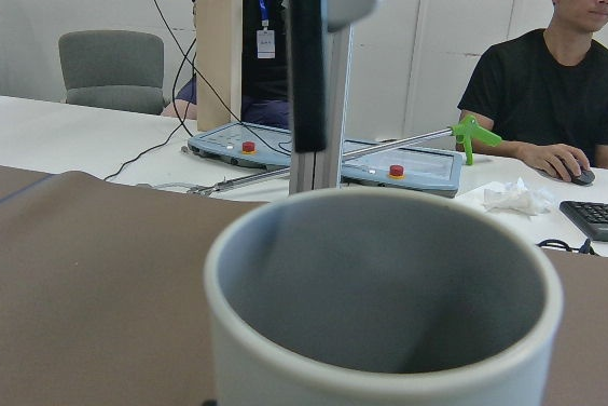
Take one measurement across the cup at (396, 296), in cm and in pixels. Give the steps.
Real size ≈ 8.0 cm
Edges: (207, 296), (562, 296)
Apparent size = 562 − 207 = 355 px
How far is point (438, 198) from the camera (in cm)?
15.2
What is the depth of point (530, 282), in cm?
12.3
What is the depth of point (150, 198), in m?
0.680
